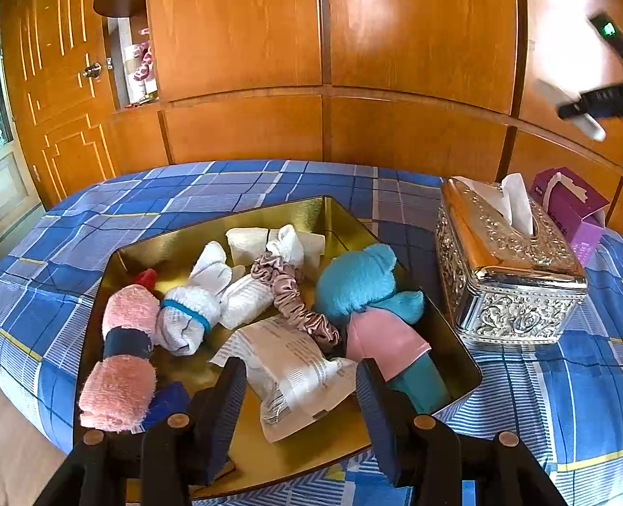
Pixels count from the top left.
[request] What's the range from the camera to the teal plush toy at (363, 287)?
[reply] 8.7 in
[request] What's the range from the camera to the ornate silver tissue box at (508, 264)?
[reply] 7.1 in
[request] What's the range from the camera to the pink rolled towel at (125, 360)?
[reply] 6.4 in
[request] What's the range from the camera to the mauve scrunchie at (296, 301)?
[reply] 8.9 in
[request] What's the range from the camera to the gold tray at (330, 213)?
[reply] 14.2 in
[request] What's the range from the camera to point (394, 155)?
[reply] 22.3 in
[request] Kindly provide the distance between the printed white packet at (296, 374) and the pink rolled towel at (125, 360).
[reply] 4.7 in
